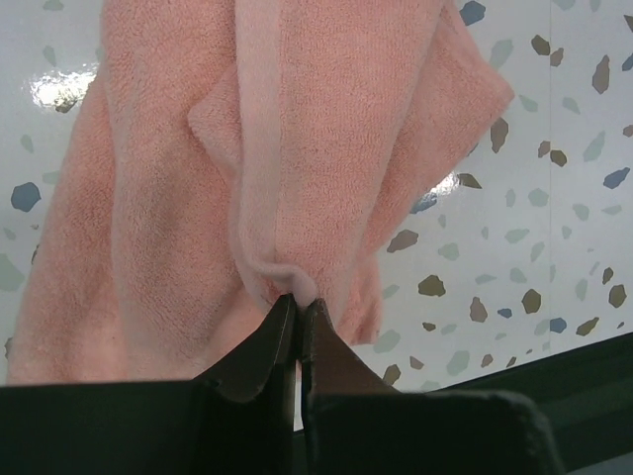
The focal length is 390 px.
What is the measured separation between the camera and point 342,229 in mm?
157

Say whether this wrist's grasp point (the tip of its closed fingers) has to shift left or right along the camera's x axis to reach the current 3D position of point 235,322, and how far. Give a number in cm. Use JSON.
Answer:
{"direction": "left", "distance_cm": 3.7}

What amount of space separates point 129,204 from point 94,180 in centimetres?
2.5

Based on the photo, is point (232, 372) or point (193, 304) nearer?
point (232, 372)

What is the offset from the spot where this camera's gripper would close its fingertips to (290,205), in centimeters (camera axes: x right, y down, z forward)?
(-0.5, -3.9, 0.8)

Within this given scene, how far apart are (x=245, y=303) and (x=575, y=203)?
219mm

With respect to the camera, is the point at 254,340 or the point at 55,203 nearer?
the point at 254,340

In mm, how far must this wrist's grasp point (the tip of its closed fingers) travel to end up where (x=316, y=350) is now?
57

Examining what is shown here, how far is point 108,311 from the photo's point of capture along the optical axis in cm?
19.9

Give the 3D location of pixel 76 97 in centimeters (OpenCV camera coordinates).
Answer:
(-11.8, -6.9, 18.3)

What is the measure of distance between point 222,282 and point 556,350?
0.249m

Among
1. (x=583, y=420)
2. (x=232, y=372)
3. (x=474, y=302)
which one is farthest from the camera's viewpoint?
(x=583, y=420)

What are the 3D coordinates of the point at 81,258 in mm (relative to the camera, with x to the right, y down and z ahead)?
(-120, 9, 190)

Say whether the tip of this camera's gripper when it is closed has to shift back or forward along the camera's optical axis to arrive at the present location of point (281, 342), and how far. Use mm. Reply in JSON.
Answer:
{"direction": "back", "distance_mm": 51}

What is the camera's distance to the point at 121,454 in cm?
3.0

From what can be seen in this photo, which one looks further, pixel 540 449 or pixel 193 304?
pixel 193 304

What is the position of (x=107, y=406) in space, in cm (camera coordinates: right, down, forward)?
(-1.8, 1.4, 3.2)

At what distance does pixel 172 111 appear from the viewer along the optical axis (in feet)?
0.548

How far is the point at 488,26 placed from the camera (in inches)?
8.19

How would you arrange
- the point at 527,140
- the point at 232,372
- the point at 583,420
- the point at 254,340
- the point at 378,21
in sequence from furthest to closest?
1. the point at 583,420
2. the point at 527,140
3. the point at 378,21
4. the point at 254,340
5. the point at 232,372

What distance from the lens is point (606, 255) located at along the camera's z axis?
0.875 ft

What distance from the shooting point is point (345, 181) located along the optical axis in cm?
16.1

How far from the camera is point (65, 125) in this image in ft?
0.608

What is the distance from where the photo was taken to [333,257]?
153 mm

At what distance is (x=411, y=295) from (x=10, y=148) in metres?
0.231

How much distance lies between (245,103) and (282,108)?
15 mm

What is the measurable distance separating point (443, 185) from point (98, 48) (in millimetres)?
193
